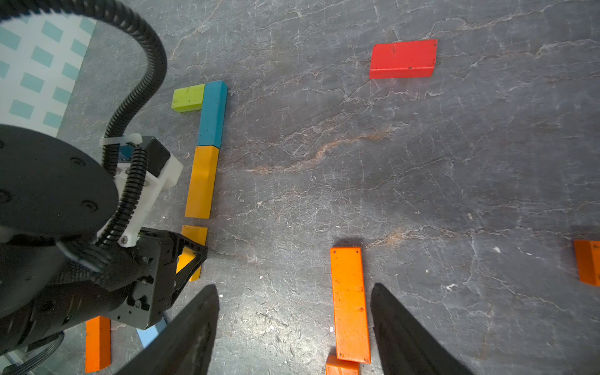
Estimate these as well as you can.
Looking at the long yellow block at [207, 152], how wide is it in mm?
Something like 33 millimetres.
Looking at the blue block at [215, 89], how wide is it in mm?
Something like 33 millimetres.
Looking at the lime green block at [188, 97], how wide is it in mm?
Something like 35 millimetres.
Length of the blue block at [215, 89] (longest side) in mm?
88 millimetres or so.
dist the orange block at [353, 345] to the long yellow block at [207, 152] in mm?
approx 261 millimetres
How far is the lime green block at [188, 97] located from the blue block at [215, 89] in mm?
I get 50 millimetres.
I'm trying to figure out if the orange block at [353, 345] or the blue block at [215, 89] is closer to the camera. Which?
It looks like the orange block is nearer.
